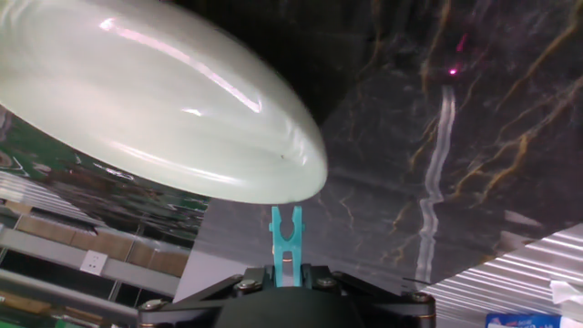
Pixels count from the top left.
| pixel (x=440, y=223) camera depth | 32.7 centimetres |
| pixel (x=144, y=77) camera depth | 22.8 centimetres |
| pixel (x=243, y=222) camera depth | 52.1 centimetres |
| pixel (x=67, y=275) camera depth | 200.8 centimetres |
| pixel (x=198, y=26) camera depth | 14.6 centimetres |
| pixel (x=92, y=110) camera depth | 27.5 centimetres |
| camera range to pixel (x=473, y=117) | 18.6 centimetres |
| dist pixel (x=198, y=26) to pixel (x=144, y=77) | 9.6 centimetres |
